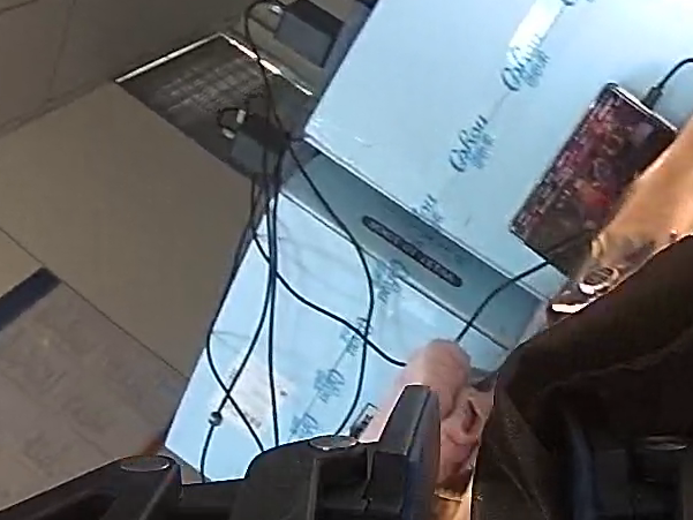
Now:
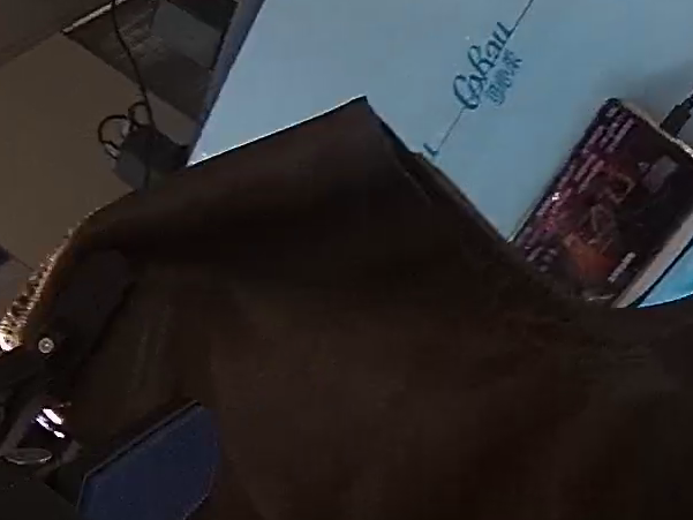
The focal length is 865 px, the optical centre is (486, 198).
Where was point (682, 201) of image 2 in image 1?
[656, 150]
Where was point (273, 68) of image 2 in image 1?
[375, 59]
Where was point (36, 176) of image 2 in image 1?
[88, 212]
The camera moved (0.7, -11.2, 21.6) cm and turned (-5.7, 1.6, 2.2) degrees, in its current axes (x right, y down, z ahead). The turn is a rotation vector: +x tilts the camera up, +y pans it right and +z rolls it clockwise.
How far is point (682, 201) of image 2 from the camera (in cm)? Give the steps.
Same point in image 1: (656, 150)
Lens distortion: small
Corrected for the turn = (656, 150) rotated by (5.7, -1.6, -2.2) degrees = (629, 57)
Parallax in y = 57 - 201 = -144 px
Pixels from centre = 57 - 198 = -141 px
Depth = (focal length * move down - pixels from centre * move ahead) / parallax = (865 * (-11.2) - (-141) * 21.6) / (-144) = (-9688 - (-3045.6)) / (-144) = -6642.4 / (-144) = 46.1 cm
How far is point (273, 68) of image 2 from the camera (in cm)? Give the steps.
Same point in image 1: (375, 59)
Lens distortion: small
Corrected for the turn = (375, 59) rotated by (5.7, -1.6, -2.2) degrees = (341, -27)
Parallax in y = -27 - 68 = -95 px
Pixels from centre = -27 - 198 = -225 px
Depth = (focal length * move down - pixels from centre * move ahead) / parallax = (865 * (-11.2) - (-225) * 21.6) / (-95) = (-9688 - (-4860)) / (-95) = -4828 / (-95) = 50.8 cm
